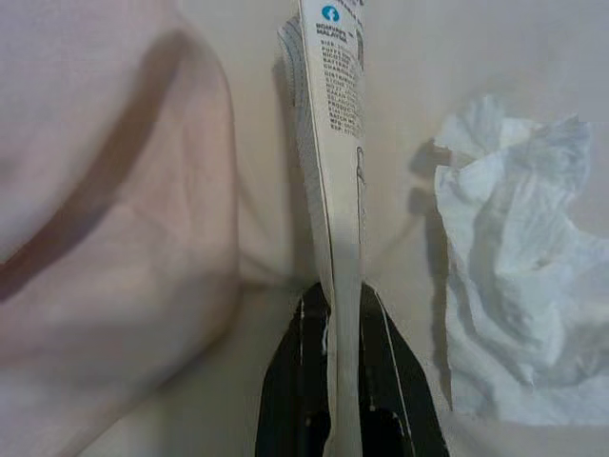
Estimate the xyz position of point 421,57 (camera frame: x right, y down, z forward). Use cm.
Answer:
(3.5, -5.2, 11.9)

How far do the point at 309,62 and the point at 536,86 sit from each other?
0.227 feet

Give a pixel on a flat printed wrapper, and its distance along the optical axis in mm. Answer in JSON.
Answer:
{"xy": [334, 142], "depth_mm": 90}

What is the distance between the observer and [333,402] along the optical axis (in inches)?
2.81

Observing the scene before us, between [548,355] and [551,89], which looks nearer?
[548,355]

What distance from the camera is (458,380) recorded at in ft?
0.303

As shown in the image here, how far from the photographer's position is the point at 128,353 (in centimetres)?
8.8

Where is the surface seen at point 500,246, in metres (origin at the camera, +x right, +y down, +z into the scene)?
(0.045, 0.004, 0.091)

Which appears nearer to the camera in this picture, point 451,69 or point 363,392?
point 363,392

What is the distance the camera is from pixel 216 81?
11.0cm

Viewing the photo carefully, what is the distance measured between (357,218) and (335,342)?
2.6 centimetres

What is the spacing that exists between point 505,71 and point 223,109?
85mm

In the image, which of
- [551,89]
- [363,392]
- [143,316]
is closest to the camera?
[363,392]

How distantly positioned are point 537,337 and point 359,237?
4.6 centimetres

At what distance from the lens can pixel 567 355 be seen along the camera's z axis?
0.087 m

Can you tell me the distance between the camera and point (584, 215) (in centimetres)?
10.4

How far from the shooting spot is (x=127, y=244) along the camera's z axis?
9.4 centimetres

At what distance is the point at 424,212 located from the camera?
10.9 centimetres
